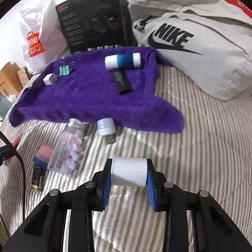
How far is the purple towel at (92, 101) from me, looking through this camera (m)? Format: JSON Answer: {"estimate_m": 0.214}
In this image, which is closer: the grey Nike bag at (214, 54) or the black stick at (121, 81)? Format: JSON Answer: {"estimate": "grey Nike bag"}
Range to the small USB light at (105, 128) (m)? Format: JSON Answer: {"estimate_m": 0.158}
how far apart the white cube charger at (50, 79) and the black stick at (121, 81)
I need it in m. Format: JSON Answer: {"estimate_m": 0.214}
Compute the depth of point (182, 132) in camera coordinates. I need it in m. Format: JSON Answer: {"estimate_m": 0.160}
